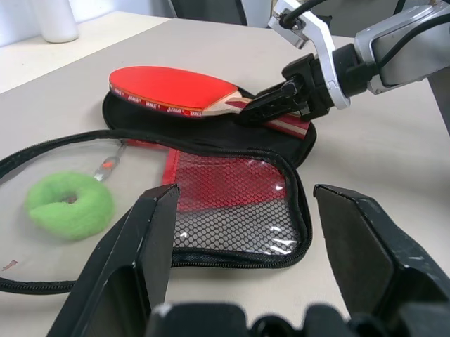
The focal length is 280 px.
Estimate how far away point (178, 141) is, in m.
0.28
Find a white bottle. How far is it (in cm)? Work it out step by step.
Position in the image: (55, 17)
Edge pixels: (39, 24), (72, 14)
Span in pixels = sqrt((72 - 39)**2 + (24 - 14)**2) = 34 px
True span ~ 7.0 cm
Depth = focal length * true span / span in pixels = 280 * 7.0 / 34 = 57.6 cm
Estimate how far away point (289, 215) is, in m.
0.22
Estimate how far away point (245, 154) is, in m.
0.27
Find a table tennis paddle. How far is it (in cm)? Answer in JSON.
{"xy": [218, 101], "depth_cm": 32.1}
